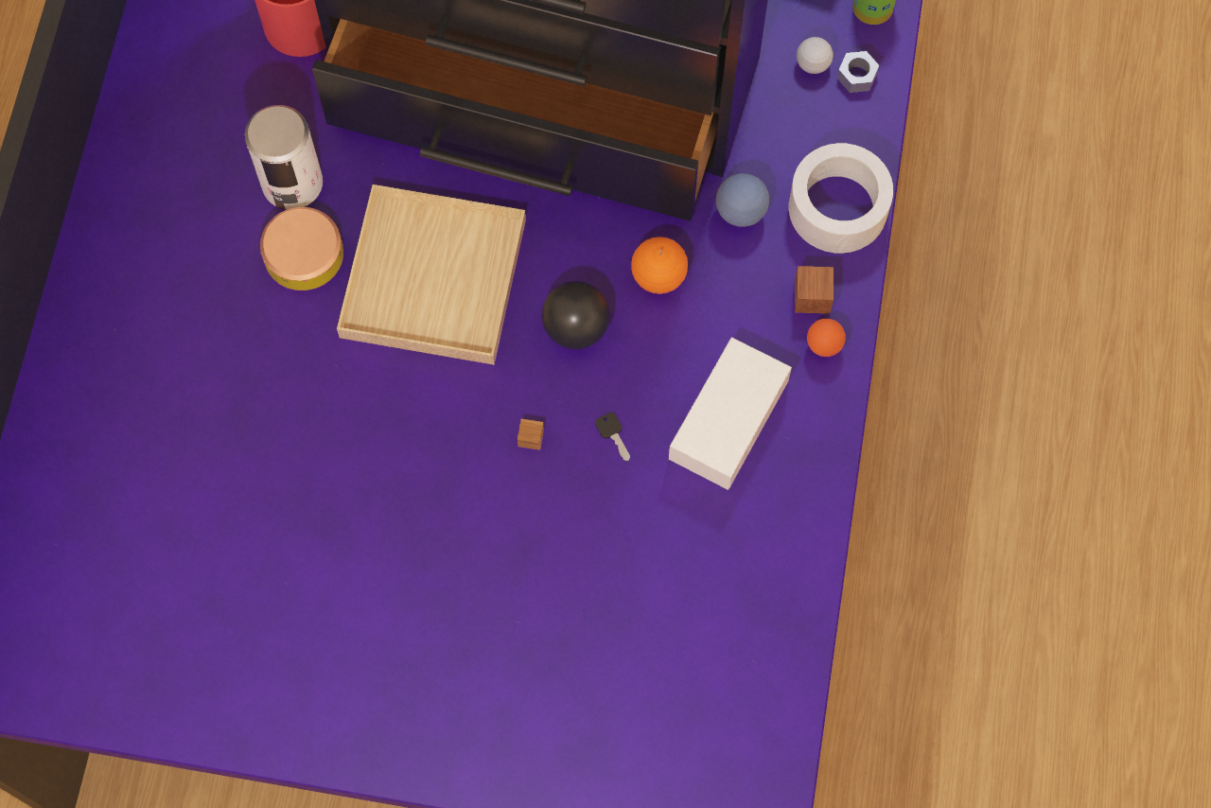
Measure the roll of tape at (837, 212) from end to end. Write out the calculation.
Actual size: about 11.6 cm
Edges: (830, 251), (851, 145)
Apparent size = sqrt((851 - 830)^2 + (251 - 145)^2) = 108 px
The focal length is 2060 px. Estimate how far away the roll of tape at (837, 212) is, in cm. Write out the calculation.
Depth = focal length * actual size / apparent size = 2060 * 11.6 / 108 = 221.3 cm
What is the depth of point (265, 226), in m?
2.217
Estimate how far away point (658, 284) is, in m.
2.152
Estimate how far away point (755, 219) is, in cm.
218.5
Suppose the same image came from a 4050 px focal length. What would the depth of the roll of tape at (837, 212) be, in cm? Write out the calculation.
Depth = focal length * actual size / apparent size = 4050 * 11.6 / 108 = 435.0 cm
